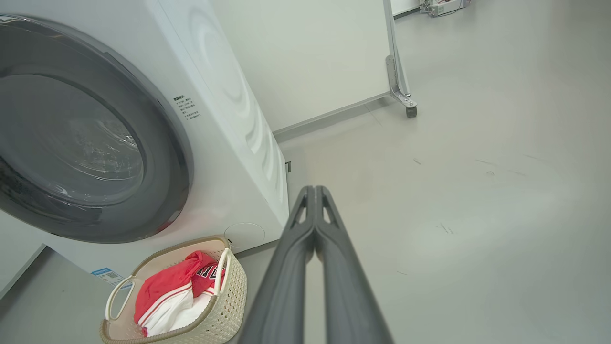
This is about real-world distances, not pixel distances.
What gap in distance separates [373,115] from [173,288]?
1.040 metres

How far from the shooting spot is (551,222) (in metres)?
0.479

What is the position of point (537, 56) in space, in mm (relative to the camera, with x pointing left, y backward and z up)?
(-1060, -990, 616)

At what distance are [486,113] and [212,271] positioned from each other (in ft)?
3.467

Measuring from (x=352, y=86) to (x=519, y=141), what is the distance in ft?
2.147

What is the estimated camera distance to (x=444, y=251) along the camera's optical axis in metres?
0.523

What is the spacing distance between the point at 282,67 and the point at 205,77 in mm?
596

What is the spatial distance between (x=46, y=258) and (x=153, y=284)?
3.903 feet

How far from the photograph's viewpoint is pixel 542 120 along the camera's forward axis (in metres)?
0.703

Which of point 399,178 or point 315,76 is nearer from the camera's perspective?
point 399,178

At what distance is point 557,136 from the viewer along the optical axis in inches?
25.04

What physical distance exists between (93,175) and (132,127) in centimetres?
24.4

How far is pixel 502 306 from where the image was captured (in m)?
0.407

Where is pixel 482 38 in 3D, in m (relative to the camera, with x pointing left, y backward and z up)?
(-1.097, -1.374, 0.944)

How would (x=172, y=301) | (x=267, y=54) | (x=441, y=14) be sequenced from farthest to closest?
(x=441, y=14) → (x=267, y=54) → (x=172, y=301)

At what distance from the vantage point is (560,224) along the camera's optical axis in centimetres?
46.7

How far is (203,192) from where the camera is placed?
1.809ft

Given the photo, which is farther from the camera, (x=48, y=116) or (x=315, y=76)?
(x=315, y=76)

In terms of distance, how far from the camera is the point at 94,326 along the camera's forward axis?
2.316 feet

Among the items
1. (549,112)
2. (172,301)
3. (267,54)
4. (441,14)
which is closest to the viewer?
(172,301)

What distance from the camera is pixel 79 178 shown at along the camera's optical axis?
1.810 feet

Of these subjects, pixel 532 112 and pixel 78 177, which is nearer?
pixel 78 177

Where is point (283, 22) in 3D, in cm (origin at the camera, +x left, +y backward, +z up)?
(8.2, -88.5, 65.3)
